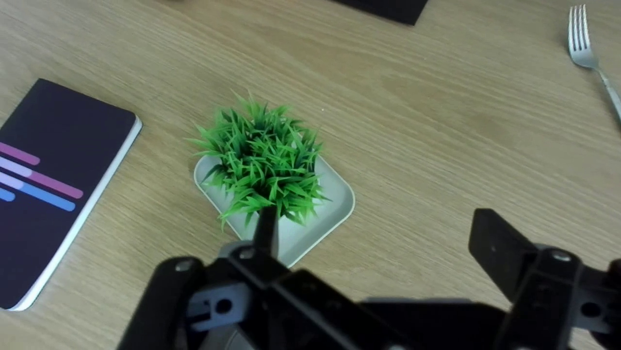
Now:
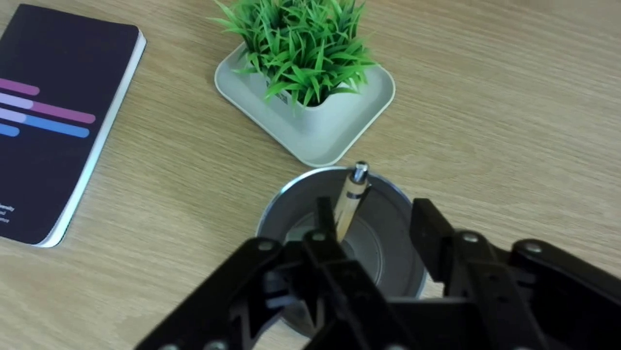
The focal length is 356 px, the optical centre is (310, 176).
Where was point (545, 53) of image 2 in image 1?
[501, 185]
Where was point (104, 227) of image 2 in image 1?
[71, 298]
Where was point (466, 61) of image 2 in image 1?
[427, 184]
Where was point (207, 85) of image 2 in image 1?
[188, 173]
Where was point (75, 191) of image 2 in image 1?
[52, 260]
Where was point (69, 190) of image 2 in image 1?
[47, 259]
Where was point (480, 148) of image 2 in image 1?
[426, 270]
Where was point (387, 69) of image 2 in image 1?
[351, 183]
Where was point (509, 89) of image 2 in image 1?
[462, 216]
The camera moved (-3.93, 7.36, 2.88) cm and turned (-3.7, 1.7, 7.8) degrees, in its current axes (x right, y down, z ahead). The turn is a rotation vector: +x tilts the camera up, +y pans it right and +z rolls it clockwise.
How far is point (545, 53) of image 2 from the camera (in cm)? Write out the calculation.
Match in image 1: (501, 185)
Lens distortion: small
Without the rotation = (501, 185) rotated by (3.7, -1.7, -7.8) degrees = (486, 137)
Disparity in y = 137 − 53 = 84 px
Pixels from centre = 137 − 176 = -39 px
Depth = (focal length × move down − pixels from centre × move ahead) ÷ disparity = (356 × 7.36 − (-39) × 2.88) ÷ 84 = (2620.16 − (-112.32)) ÷ 84 = 2732.48 ÷ 84 = 32.5 cm
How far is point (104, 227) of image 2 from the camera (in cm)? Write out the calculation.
Match in image 1: (71, 298)
Lens distortion: small
Without the rotation = (71, 298) rotated by (3.7, -1.7, -7.8) degrees = (78, 307)
Disparity in y = 307 − 227 = 80 px
Pixels from centre = 307 − 176 = 131 px
Depth = (focal length × move down − pixels from centre × move ahead) ÷ disparity = (356 × 7.36 − 131 × 2.88) ÷ 80 = (2620.16 − 377.28) ÷ 80 = 2242.88 ÷ 80 = 28.0 cm
